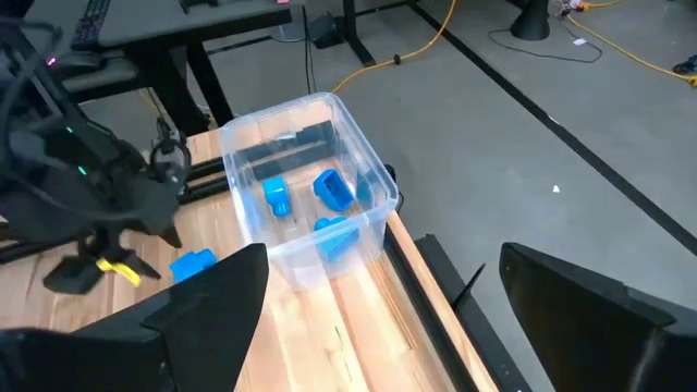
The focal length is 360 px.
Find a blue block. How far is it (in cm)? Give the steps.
Pixel: (332, 191)
Edges: (320, 176), (348, 205)
Span in the image = sqrt((348 - 320)^2 + (205 - 176)^2) = 40 px
Actual span ≈ 6.8 cm
Distance = focal length * actual span / span in the image = 360 * 6.8 / 40 = 61.2 cm
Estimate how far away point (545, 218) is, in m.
1.560
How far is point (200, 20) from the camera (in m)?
0.779
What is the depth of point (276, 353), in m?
0.460
